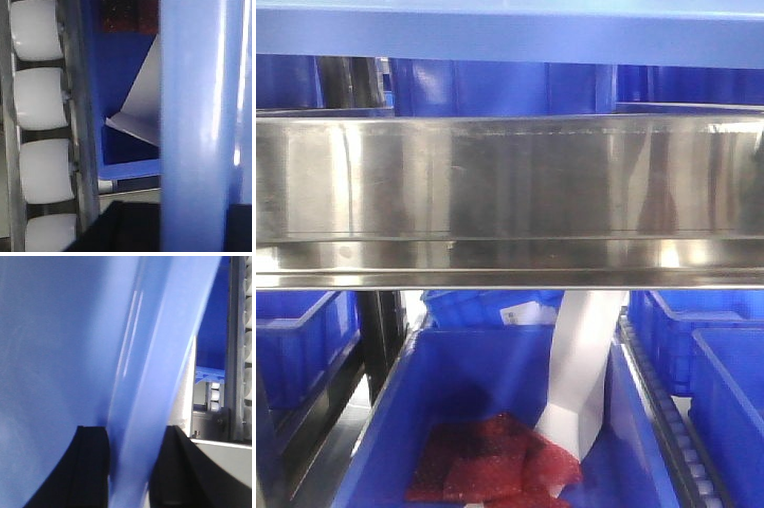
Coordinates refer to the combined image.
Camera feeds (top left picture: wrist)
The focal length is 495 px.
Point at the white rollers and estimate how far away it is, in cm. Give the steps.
Position in the image: (38, 97)
Endpoints: (37, 69), (43, 130)
Span in the image = √((43 - 37)² + (130 - 69)²) = 61 px
Physical span ≈ 3.2 cm
Distance from the camera = focal length × physical span / span in the image = 495 × 3.2 / 61 = 26.0 cm
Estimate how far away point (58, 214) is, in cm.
25.1
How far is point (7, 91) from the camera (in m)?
0.254
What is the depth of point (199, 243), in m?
0.098
